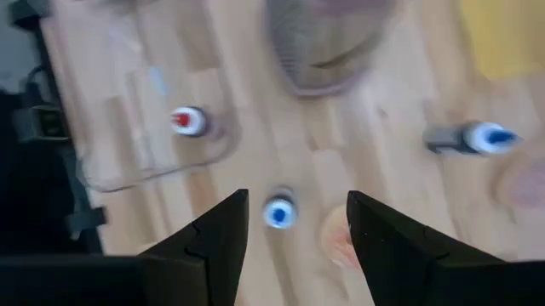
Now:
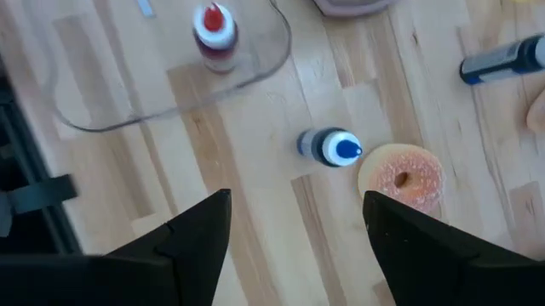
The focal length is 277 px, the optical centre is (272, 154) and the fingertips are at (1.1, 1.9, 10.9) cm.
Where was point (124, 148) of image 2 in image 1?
[142, 196]
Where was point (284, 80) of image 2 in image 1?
[263, 144]
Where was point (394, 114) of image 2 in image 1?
[360, 177]
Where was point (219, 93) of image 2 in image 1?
[209, 156]
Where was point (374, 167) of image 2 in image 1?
[330, 225]
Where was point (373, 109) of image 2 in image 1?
[339, 171]
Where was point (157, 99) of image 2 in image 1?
[165, 157]
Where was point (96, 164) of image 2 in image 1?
[121, 204]
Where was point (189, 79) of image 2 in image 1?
[188, 143]
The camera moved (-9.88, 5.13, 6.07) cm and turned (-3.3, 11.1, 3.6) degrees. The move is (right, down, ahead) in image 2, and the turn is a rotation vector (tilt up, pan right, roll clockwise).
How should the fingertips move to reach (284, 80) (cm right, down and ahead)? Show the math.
Match in image 1: (263, 144)
Lens distortion: small
With the camera's turn undone = (263, 144) rotated by (3.3, -11.1, -3.6) degrees = (207, 130)
Shift in x = 207 - 284 = -77 px
Pixels from centre = 207 - 272 = -65 px
Depth = (focal length × move right - pixels from centre × move ahead) / shift = (277 × (-9.88) - (-65) × 6.07) / (-77) = (-2736.76 - (-394.55)) / (-77) = -2342.21 / (-77) = 30.4 cm
Right of the camera = (x - centre x) × depth / focal length = (284 - 272) × 30.4 / 277 = 1.3 cm
Down from the camera = (y - centre y) × depth / focal length = (80 - 154) × 30.4 / 277 = -8.1 cm
Offset = (right, down, depth) - fingertips = (1.3, -8.1, 30.4) - (1.1, 1.9, 10.9) = (0.2, -10.0, 19.5) cm
Is that point where the fingertips would close? no
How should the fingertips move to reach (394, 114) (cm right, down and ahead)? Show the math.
Match in image 1: (360, 177)
Lens distortion: small
With the camera's turn undone = (360, 177) rotated by (3.3, -11.1, -3.6) degrees = (304, 157)
Shift in x = 304 - 394 = -90 px
Pixels from centre = 304 - 272 = 32 px
Depth = (focal length × move right - pixels from centre × move ahead) / shift = (277 × (-9.88) - 32 × 6.07) / (-90) = (-2736.76 - 194.24) / (-90) = -2931 / (-90) = 32.6 cm
Right of the camera ≈ 14.5 cm
Down from the camera ≈ -4.8 cm
Offset = (right, down, depth) - fingertips = (14.5, -4.8, 32.6) - (1.1, 1.9, 10.9) = (13.4, -6.7, 21.7) cm
Is that point where the fingertips would close? no
